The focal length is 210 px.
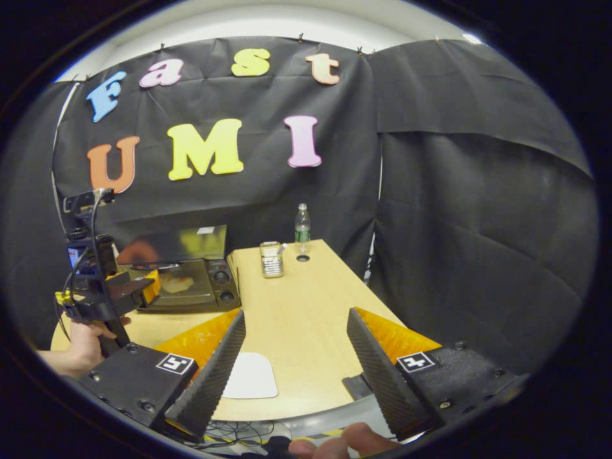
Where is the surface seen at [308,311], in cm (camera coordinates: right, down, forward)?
(0.9, 25.0, 50.7)

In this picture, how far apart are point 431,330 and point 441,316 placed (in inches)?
4.74

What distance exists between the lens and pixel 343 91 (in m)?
0.860

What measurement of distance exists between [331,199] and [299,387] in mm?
944

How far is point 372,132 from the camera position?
3.250 ft

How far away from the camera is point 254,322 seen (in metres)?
0.458

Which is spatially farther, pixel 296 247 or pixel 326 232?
pixel 326 232

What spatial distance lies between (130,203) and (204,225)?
413 mm

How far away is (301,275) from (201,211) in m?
0.563

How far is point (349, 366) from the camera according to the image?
0.327 meters

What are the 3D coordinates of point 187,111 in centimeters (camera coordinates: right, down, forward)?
(-53.4, -62.8, 66.2)

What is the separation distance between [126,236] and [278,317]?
2.864 ft

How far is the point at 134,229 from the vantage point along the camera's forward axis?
28.49 inches

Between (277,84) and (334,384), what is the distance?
4.200ft

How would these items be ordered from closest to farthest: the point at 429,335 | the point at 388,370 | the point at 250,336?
the point at 388,370 < the point at 250,336 < the point at 429,335

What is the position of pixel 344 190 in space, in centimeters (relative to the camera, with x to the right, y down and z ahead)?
(20.8, -23.8, 105.9)

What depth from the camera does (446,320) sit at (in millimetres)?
710

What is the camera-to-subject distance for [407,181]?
0.917 m

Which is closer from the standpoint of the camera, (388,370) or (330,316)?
(388,370)

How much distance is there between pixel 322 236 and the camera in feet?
3.602

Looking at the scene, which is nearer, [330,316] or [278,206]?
[330,316]

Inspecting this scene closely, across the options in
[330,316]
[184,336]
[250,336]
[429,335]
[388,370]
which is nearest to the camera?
[388,370]

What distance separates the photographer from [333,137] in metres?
0.949
